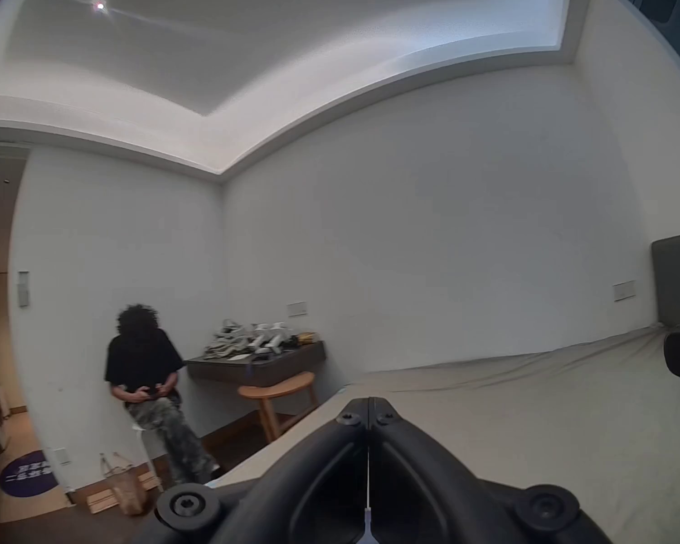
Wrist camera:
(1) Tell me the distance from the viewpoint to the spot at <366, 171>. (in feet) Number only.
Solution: 5.4
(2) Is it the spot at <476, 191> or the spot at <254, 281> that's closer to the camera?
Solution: spot at <476, 191>
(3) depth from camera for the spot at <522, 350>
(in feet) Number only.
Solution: 3.8
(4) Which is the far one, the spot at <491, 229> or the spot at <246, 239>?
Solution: spot at <246, 239>
